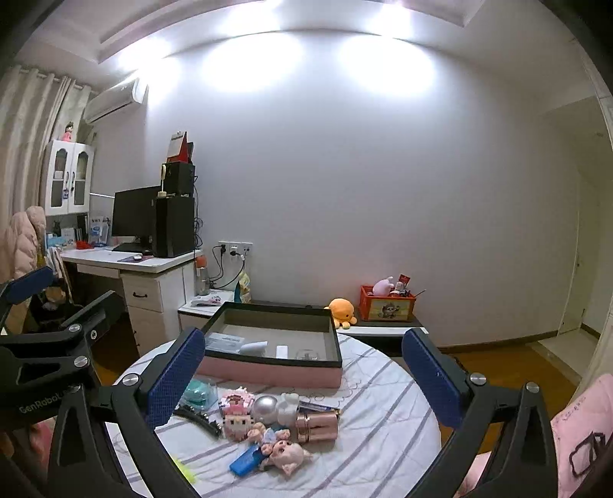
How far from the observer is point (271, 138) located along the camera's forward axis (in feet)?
4.577

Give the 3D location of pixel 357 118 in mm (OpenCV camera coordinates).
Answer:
(374, -954, 1327)

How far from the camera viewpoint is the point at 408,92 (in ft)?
4.081

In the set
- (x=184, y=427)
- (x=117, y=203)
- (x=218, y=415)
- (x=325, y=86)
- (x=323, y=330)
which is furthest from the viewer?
(x=117, y=203)

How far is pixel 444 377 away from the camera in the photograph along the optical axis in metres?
0.067

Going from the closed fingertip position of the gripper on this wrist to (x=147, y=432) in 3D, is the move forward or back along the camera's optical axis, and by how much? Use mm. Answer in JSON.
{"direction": "back", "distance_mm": 89}

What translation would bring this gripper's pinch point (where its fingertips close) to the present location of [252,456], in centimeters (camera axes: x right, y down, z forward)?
(-6.0, 20.0, 8.2)

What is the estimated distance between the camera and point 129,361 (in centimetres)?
123.7

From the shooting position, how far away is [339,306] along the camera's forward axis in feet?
4.172

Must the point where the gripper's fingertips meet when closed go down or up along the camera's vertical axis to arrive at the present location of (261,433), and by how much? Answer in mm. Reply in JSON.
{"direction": "down", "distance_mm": 173}

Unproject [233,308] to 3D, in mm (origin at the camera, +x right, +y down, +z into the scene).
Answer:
(-177, 118, 593)

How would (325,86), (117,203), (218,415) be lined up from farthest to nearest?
(117,203)
(325,86)
(218,415)

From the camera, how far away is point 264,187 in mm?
1462

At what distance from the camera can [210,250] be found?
1568 mm

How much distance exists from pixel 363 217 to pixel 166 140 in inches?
62.42

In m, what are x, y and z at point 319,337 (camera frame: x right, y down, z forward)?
(0.044, 0.180, 0.553)

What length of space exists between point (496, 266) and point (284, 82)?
2141 millimetres

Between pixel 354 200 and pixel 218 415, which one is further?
pixel 354 200

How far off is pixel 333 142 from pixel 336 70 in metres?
0.613

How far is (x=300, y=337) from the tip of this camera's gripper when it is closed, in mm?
443

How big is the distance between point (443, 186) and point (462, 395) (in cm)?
170.9

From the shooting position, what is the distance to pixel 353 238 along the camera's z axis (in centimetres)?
148.3

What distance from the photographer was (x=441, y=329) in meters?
1.555

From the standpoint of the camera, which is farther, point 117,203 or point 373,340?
point 117,203

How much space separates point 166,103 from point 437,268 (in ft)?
8.170

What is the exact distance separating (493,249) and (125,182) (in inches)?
122.14
